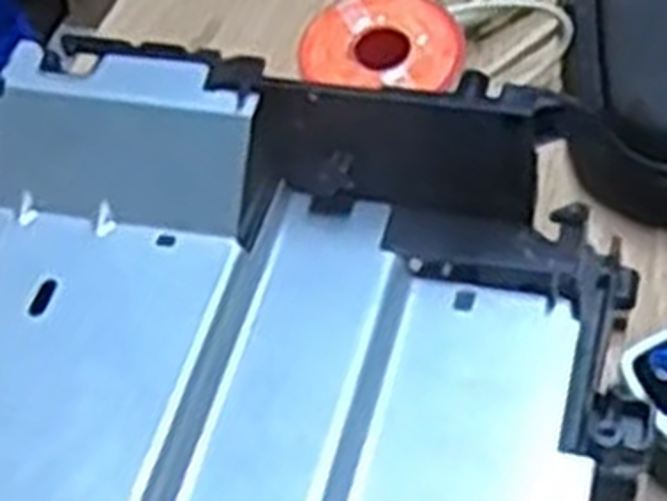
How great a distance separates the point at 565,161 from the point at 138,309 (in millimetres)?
177

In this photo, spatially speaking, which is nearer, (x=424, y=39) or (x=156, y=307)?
(x=156, y=307)

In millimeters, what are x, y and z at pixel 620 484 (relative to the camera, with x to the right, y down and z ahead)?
(82, 67, 394)

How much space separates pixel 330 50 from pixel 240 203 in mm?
84

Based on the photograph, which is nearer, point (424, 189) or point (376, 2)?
point (424, 189)

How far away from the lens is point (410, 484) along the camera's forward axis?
1.176 feet

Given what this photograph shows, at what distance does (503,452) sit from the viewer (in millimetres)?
364

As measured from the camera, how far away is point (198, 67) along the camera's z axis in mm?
389

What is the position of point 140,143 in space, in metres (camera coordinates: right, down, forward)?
(-0.055, -0.030, 0.393)

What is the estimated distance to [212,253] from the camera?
1.256 ft

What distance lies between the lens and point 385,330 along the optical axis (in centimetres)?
38.5

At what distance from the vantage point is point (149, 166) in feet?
1.286

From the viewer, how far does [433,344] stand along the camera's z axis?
38.4 centimetres

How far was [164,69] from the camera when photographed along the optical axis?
1.285ft

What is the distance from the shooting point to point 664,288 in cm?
43.8

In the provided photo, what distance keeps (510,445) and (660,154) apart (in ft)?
0.381

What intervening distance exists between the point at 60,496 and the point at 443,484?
9.6 centimetres

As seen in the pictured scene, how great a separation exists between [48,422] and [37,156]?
0.276ft

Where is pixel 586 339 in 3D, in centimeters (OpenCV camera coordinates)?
(7.1, 2.5, 38.3)

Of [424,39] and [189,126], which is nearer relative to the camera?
[189,126]

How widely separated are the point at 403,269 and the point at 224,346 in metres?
0.058
